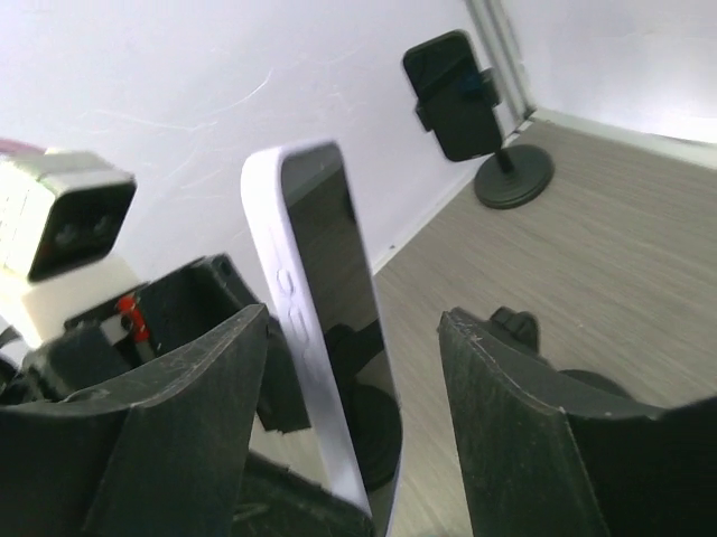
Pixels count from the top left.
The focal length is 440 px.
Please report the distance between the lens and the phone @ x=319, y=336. 13.3 centimeters
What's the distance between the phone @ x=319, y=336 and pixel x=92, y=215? 10.8 centimeters
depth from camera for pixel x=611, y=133 59.2 centimeters
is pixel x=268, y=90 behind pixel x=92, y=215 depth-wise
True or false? True
